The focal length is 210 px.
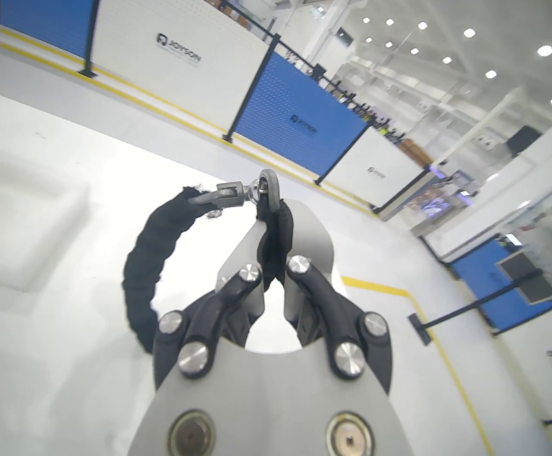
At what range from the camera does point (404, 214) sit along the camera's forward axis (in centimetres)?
432.1

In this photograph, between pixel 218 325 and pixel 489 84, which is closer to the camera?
pixel 218 325

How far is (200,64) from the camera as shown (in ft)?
6.683

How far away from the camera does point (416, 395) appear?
152.4 cm

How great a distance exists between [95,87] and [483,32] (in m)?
5.904

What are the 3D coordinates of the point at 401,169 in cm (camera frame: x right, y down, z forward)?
(200.8, -80.6, 322.1)

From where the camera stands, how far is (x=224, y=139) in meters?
2.564

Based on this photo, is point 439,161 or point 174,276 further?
point 439,161

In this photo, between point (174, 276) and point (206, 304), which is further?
point (174, 276)

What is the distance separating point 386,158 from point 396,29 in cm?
378.5

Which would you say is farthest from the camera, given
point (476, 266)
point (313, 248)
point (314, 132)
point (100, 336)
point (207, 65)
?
point (476, 266)

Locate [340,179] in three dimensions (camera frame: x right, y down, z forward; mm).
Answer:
(1050, -665, 3328)

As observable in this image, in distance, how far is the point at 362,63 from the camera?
491.2 cm

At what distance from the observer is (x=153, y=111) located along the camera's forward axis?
2.133 metres

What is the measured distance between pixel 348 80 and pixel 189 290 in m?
6.199

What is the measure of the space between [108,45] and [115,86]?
1.207 feet

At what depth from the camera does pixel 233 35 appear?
1880 mm

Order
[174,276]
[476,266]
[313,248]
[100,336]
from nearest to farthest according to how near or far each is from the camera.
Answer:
1. [313,248]
2. [100,336]
3. [174,276]
4. [476,266]

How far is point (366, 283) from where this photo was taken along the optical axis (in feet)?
7.268

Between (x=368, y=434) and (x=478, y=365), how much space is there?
3608 mm

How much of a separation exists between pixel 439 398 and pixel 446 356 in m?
0.593

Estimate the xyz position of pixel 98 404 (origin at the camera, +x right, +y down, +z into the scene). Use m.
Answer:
(-0.185, 0.192, 0.193)

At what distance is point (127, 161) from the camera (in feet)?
1.393
